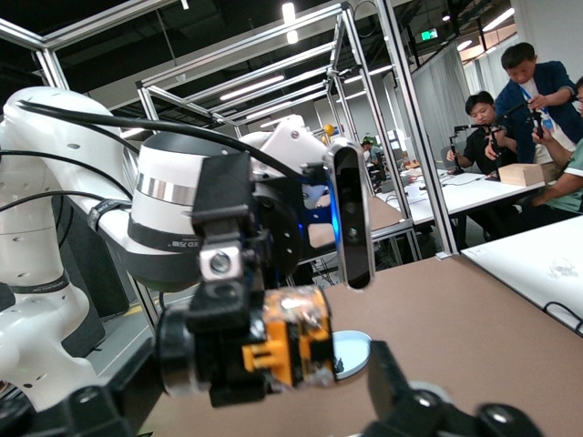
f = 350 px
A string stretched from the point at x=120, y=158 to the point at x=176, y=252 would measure 0.272 m.
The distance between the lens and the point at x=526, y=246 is 1.114 m.
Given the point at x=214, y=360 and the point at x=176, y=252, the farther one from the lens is the point at x=176, y=252.
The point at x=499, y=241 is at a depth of 1.224 m.
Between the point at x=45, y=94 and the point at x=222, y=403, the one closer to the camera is the point at x=222, y=403.
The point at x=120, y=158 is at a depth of 0.486 m.
